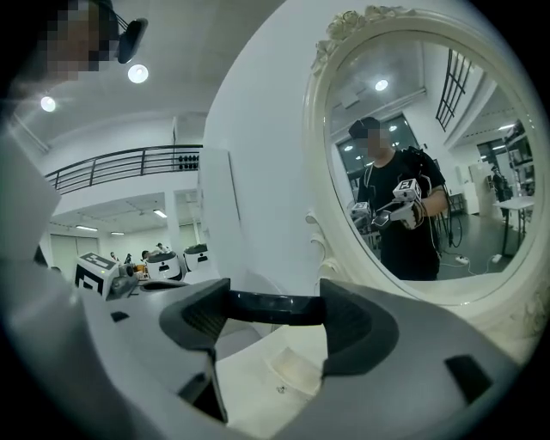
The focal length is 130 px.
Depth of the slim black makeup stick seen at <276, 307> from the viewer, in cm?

Approximately 7.6 cm.

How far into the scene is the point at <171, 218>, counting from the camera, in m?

Depth: 2.305 m.

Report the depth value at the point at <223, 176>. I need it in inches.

Somewhere near 38.3 in.

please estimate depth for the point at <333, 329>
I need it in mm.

The camera is 62 mm from the point at <333, 329>.

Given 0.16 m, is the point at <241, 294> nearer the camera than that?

yep

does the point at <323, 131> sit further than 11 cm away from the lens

yep

